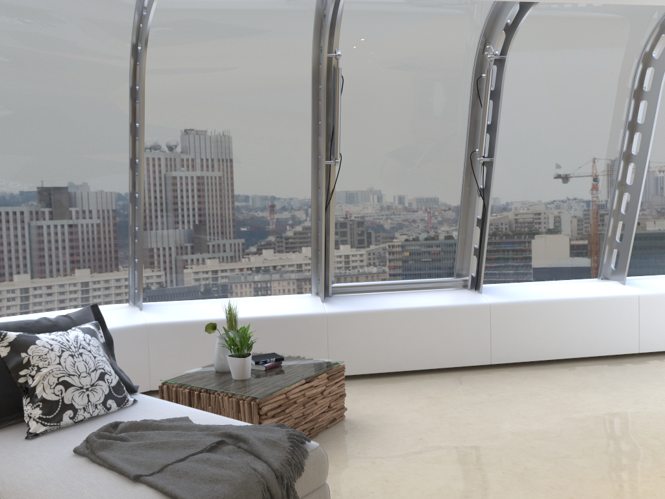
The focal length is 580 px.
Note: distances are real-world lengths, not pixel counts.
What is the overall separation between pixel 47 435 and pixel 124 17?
3.13 meters

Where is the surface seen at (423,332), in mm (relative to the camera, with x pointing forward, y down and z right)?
(5279, 765, 830)

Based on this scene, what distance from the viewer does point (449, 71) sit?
5.14m

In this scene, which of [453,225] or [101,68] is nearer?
[101,68]

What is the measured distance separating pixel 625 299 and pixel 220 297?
154 inches

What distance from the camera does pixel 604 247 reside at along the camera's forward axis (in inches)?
236

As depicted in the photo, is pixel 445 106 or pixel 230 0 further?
pixel 445 106

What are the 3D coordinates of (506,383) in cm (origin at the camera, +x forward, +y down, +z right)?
(495, 115, 149)

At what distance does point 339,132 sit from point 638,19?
2819mm

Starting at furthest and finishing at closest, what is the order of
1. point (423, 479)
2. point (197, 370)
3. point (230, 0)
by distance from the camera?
1. point (230, 0)
2. point (197, 370)
3. point (423, 479)

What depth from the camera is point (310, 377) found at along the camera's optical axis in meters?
3.87

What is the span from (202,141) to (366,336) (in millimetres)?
2249

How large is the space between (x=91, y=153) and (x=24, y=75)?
29.6 inches

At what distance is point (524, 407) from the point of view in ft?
14.2

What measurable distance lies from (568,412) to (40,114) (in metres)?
4.51

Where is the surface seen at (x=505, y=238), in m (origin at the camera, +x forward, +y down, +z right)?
(5.77, -0.11, 1.74)

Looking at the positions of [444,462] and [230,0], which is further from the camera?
[230,0]

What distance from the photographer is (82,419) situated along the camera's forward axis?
298 centimetres

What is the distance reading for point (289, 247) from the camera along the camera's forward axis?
17.8ft

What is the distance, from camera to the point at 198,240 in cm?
527

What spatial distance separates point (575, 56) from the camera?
17.2 ft

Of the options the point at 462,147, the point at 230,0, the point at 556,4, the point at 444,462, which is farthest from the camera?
the point at 462,147

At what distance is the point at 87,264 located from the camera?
4965mm
